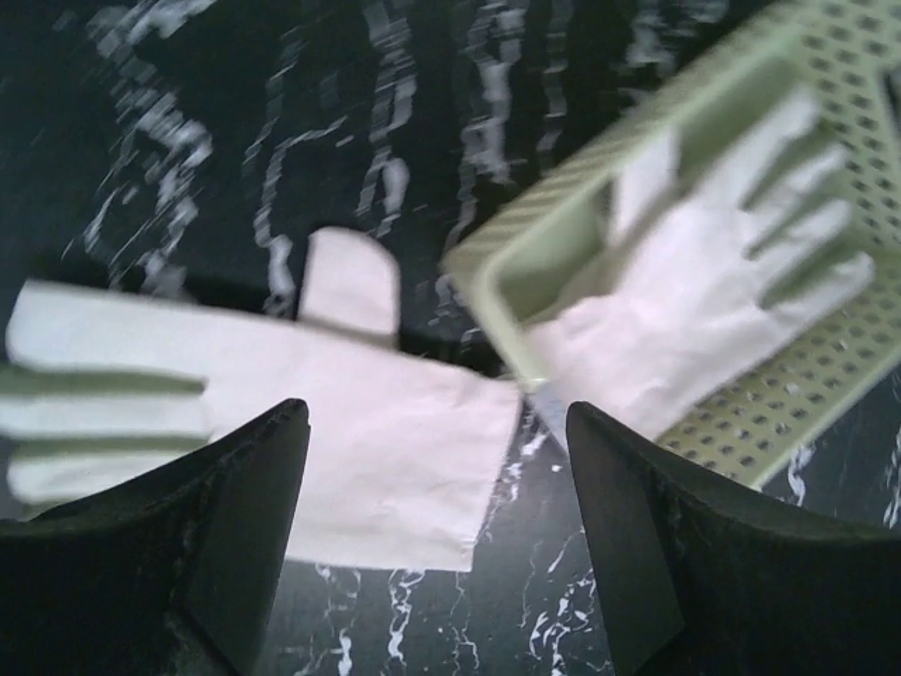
To extend this photo's scene beyond the gripper, continuing away from the white glove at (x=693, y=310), should I add canvas on the left or right edge?
left
If a tool sits on the right side of the white glove in the camera's view and pushes it sideways, will the white glove move away from the gripper?
no
